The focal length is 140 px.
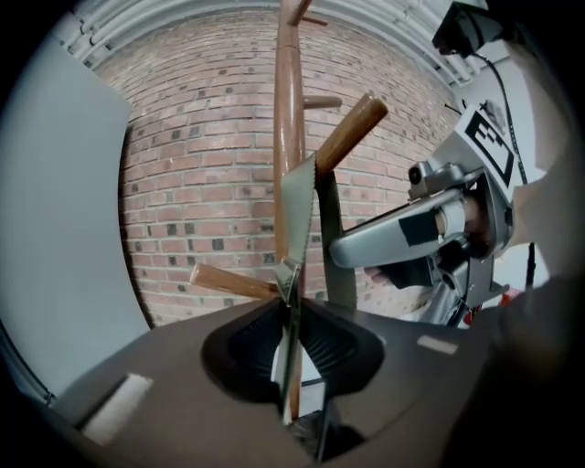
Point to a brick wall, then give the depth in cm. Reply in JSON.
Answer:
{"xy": [201, 183], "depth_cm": 39.9}

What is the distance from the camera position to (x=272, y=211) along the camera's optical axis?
455mm

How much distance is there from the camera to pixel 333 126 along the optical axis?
43.5 cm

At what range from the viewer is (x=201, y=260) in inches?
17.30

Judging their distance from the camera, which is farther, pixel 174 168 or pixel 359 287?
pixel 359 287

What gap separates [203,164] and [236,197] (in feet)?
0.555

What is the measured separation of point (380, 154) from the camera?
0.484 meters

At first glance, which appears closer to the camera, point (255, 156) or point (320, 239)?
point (255, 156)

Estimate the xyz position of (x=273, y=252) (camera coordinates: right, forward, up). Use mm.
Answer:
(-65, 480, -70)

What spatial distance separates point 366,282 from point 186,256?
0.762 metres

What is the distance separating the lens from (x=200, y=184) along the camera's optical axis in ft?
1.308

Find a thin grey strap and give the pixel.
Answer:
(298,215)

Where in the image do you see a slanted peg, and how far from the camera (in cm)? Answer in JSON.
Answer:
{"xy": [352, 132], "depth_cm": 8.5}

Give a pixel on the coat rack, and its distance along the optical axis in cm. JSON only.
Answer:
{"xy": [288, 110], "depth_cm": 11.9}

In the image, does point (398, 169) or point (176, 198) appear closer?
point (176, 198)

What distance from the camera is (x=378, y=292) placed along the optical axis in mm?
598

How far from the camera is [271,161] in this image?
426 millimetres

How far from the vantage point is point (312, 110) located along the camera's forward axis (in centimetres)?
41.2

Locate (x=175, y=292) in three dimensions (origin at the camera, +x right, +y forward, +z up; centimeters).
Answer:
(-47.4, 43.8, -24.2)

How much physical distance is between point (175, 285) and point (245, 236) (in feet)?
1.201

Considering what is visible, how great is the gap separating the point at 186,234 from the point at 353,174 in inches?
25.63
